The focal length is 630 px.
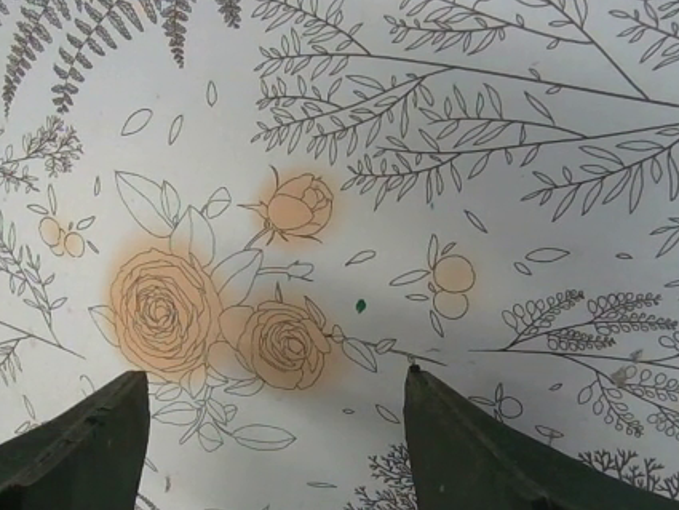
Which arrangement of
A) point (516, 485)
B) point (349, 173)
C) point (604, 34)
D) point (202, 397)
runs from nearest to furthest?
point (516, 485) < point (604, 34) < point (349, 173) < point (202, 397)

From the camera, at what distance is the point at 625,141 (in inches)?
5.69

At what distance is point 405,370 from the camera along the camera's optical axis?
0.551 ft

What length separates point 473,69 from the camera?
15.2cm

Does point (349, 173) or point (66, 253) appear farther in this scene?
point (66, 253)

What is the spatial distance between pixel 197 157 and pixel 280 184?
0.087 ft

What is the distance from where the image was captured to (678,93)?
14.0 cm

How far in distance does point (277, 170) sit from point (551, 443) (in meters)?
0.100

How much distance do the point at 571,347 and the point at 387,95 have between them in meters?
0.075

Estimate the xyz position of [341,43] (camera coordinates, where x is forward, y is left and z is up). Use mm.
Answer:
(160, 0, 52)

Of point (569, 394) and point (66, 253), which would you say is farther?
point (66, 253)

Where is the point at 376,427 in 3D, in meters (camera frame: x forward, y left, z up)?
(0.173, -0.010, -0.048)

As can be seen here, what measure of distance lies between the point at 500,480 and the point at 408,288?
0.082m

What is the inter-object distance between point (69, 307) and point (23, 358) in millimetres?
31

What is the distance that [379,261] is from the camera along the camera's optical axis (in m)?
0.166

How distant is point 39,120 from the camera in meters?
0.193

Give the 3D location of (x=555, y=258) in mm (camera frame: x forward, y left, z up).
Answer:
(152, -50, -1)

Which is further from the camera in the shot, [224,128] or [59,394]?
[59,394]

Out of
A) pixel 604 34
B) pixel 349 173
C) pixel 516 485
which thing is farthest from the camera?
pixel 349 173

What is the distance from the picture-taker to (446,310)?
162mm

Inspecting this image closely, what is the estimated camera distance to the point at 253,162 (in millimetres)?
172

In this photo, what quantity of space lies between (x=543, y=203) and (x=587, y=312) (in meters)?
0.027

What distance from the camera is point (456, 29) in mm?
152
